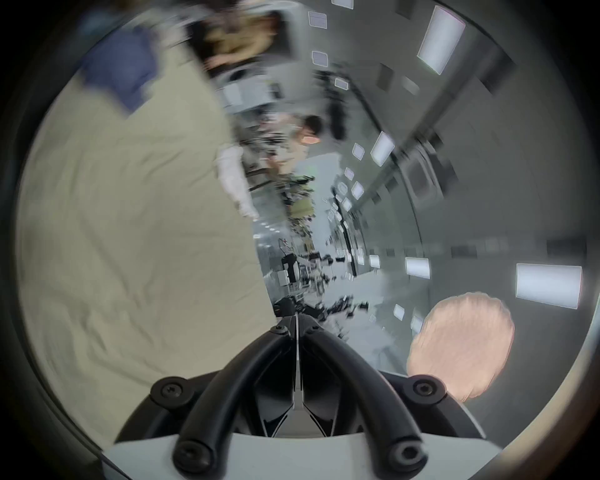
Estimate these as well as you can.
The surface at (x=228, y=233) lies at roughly 0.746 meters from the camera.
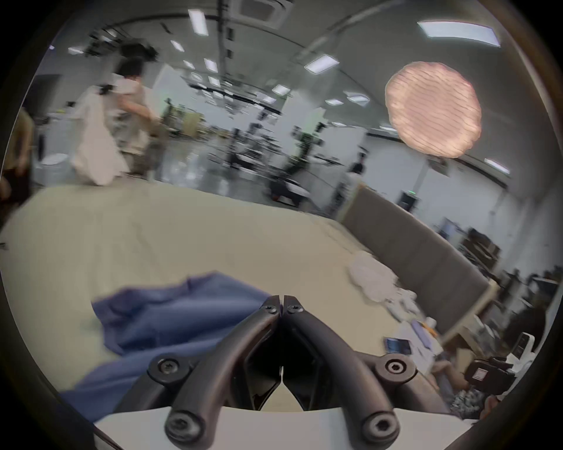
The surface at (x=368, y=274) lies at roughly 0.606 meters from the camera.
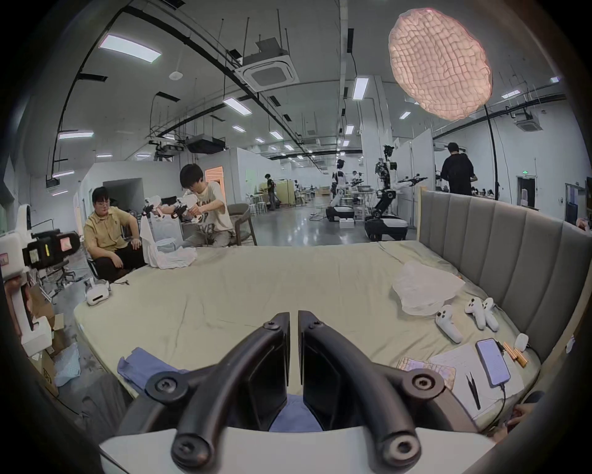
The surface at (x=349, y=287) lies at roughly 0.655 meters from the camera.
